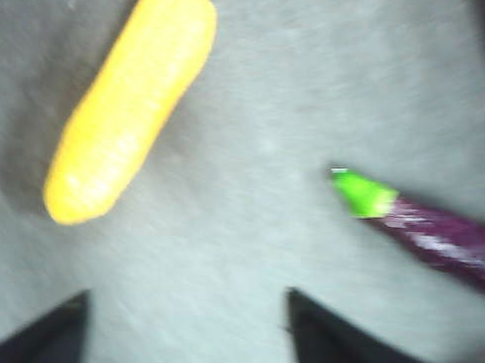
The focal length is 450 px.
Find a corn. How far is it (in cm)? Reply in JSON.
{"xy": [130, 103], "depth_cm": 21.3}
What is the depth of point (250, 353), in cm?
25.7
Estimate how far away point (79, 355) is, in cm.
12.2
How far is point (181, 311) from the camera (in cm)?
25.0
